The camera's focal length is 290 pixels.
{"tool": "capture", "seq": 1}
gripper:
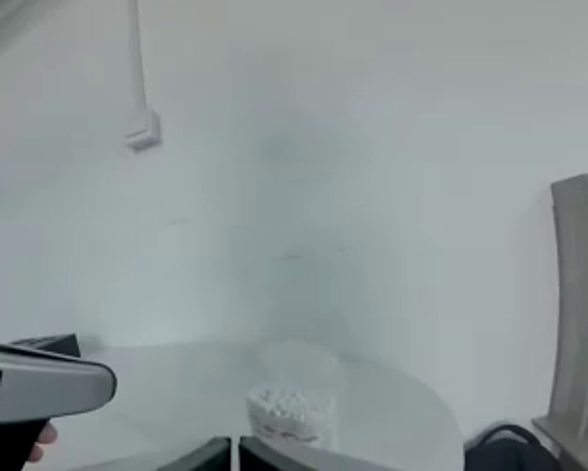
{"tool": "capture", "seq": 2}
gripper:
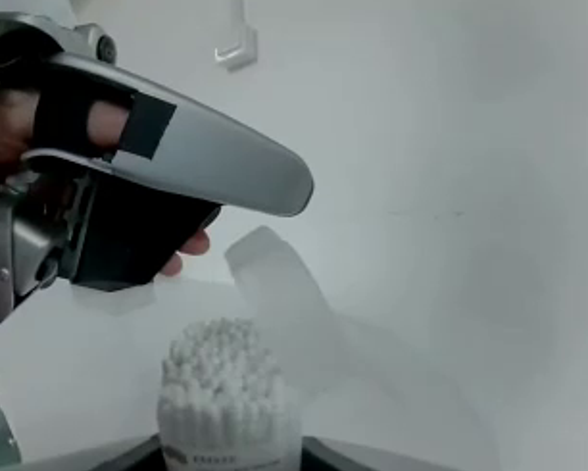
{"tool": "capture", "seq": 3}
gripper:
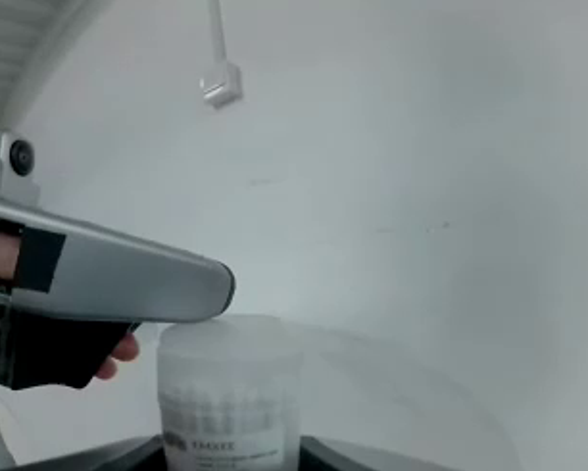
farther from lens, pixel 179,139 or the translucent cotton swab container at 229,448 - Pixel 179,139.
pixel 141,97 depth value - 840 millimetres.
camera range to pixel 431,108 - 508 millimetres.
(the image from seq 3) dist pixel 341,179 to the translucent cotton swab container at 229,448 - 561 millimetres.
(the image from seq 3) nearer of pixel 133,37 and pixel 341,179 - Pixel 341,179.
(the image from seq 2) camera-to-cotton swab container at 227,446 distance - 70 millimetres.
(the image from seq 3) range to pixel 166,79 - 790 millimetres.
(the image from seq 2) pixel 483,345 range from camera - 455 millimetres.
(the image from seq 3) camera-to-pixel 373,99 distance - 552 millimetres.
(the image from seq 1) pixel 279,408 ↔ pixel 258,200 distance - 541 millimetres.
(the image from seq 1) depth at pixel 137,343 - 669 millimetres.
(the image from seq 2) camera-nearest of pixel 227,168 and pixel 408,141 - Pixel 227,168.
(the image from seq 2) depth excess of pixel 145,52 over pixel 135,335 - 449 millimetres.
